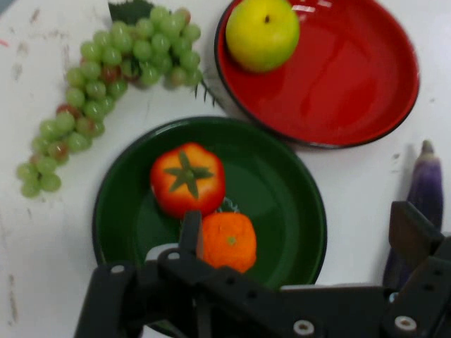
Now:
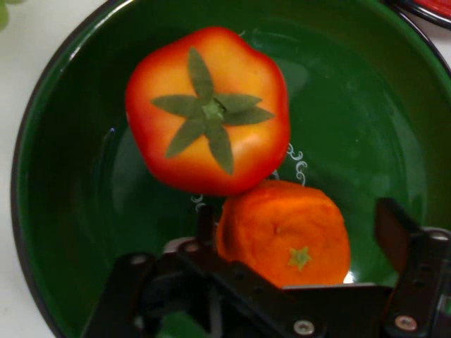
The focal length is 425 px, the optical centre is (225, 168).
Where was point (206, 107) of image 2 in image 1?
[186, 172]
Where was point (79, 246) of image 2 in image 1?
[122, 248]
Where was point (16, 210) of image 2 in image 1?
[97, 224]
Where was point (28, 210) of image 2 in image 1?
[102, 224]
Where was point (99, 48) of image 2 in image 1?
[138, 154]
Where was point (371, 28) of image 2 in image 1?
[263, 145]
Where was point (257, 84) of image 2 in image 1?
[208, 162]
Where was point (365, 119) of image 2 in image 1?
[266, 187]
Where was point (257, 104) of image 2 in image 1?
[208, 170]
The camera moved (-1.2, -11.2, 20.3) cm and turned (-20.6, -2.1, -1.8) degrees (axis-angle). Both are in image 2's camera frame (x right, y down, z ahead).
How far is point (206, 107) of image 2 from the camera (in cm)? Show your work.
Match in image 1: (186, 172)
Lens distortion: small
With the camera's turn undone = (186, 172) rotated by (20.6, 2.1, 1.8) degrees = (202, 12)
Disparity in y = 12 - 107 = -95 px
Pixels from centre = 12 - 168 = -156 px
Depth = (focal length * move down - pixels from centre * move ahead) / disparity = (425 * (-11.2) - (-156) * 20.3) / (-95) = (-4760 - (-3166.8)) / (-95) = -1593.2 / (-95) = 16.8 cm
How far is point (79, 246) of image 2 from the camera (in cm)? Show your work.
Match in image 1: (122, 248)
Lens distortion: small
With the camera's turn undone = (122, 248) rotated by (20.6, 2.1, 1.8) degrees = (139, 90)
Disparity in y = 90 - 246 = -156 px
Pixels from centre = 90 - 168 = -78 px
Depth = (focal length * move down - pixels from centre * move ahead) / disparity = (425 * (-11.2) - (-78) * 20.3) / (-156) = (-4760 - (-1583.4)) / (-156) = -3176.6 / (-156) = 20.4 cm
